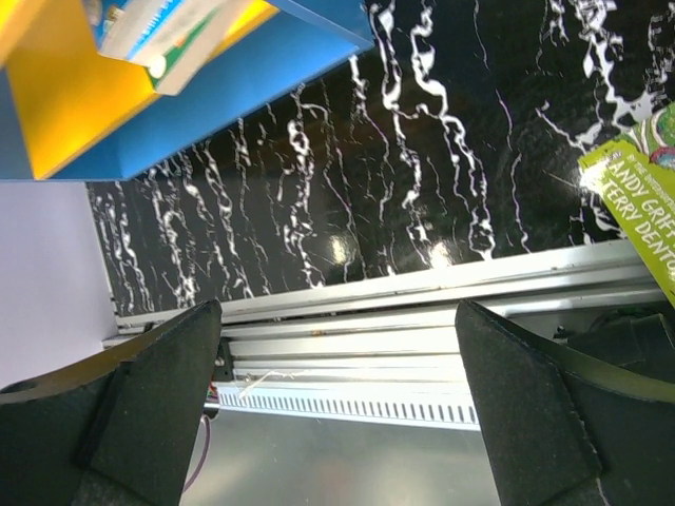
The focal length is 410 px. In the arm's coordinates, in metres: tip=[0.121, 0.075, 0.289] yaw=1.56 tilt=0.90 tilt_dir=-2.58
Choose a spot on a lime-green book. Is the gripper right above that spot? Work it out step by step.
Lime-green book: at (633, 201)
Spot straight below the gripper: (514, 238)
Gap right in the image ~ 0.088 m
Gap up in the image ~ 0.034 m
Image right, in the arm's axes = (cos(yaw), sin(yaw)) = (cos(1.56), sin(1.56)) = (0.011, 1.000)
Image up, in the arm's axes = (-sin(yaw), cos(yaw)) = (-1.000, 0.011)
Move = gap right * image right + gap up * image up = 0.088 * (0.011, 1.000) + 0.034 * (-1.000, 0.011) = (-0.033, 0.088) m
New position = tip + move = (0.121, 0.075) + (-0.033, 0.088) = (0.088, 0.163) m
Length of the move = sqrt((-0.033)**2 + 0.088**2) = 0.094 m
Lined up (within 0.02 m)? 0.094 >= 0.02, so no
